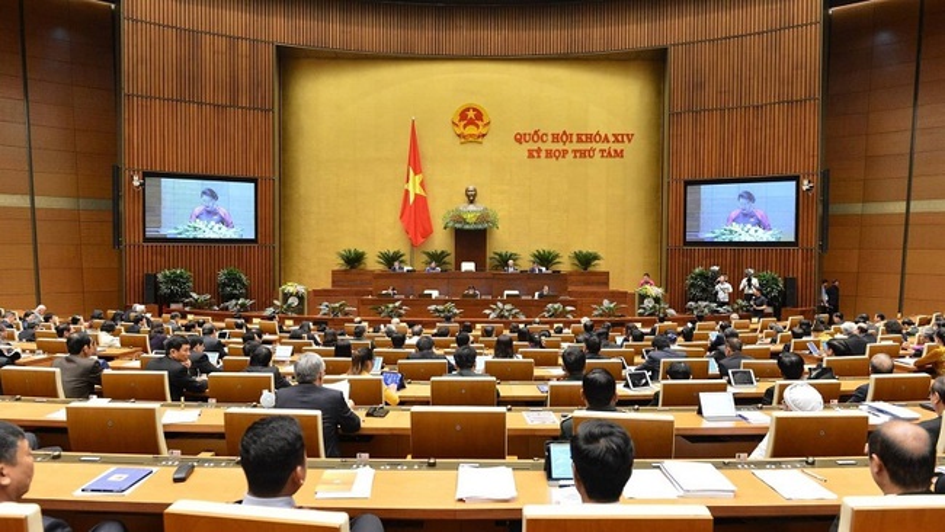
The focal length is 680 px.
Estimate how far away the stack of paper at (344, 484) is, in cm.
272.5
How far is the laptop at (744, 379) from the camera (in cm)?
514.1
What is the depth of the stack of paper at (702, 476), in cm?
270.9
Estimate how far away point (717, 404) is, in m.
3.98
